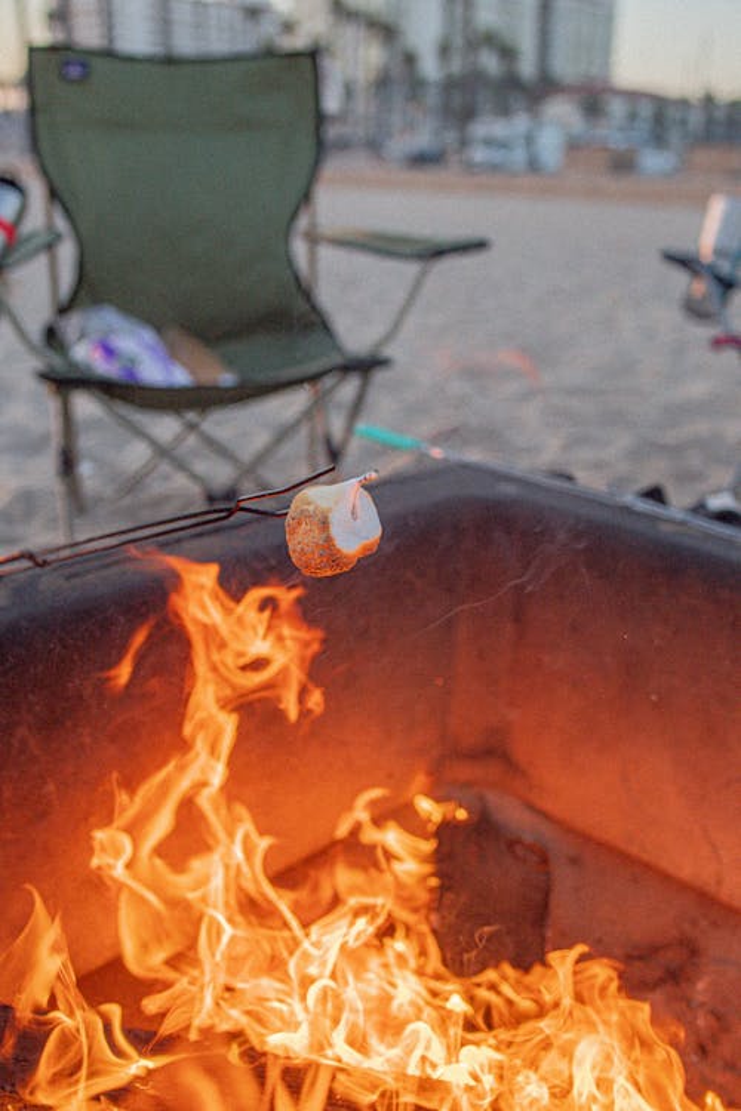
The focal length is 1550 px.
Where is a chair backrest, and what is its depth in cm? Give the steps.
Location: (181, 181)
Edges: (62, 48), (297, 326)
Size in pixels = √((297 - 62)² + (326 - 48)²) = 364 px
Actual size ≈ 60.1 cm
Distance from the camera = focal length · actual size / size in pixels = 1550 · 60.1 / 364 = 255.9 cm
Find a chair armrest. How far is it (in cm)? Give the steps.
Location: (396, 243)
Edges: (304, 234), (488, 246)
Size in pixels = √((488 - 304)² + (246 - 234)²) = 184 px
Actual size ≈ 27.6 cm
Distance from the camera = focal length · actual size / size in pixels = 1550 · 27.6 / 184 = 232.5 cm
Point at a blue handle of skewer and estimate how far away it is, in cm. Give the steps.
Location: (390, 437)
Edges: (356, 427), (426, 448)
Size in pixels = √((426 - 356)² + (448 - 427)²) = 73 px
Actual size ≈ 9.1 cm
Distance from the camera = focal length · actual size / size in pixels = 1550 · 9.1 / 73 = 193.2 cm
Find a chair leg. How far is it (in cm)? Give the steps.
Location: (65, 462)
Edges: (61, 387), (70, 539)
Size in pixels = √((70 - 61)² + (539 - 387)²) = 152 px
Actual size ≈ 22.6 cm
Distance from the camera = focal length · actual size / size in pixels = 1550 · 22.6 / 152 = 230.5 cm
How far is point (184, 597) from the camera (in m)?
1.497
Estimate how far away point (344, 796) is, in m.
1.652
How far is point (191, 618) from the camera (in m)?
1.506
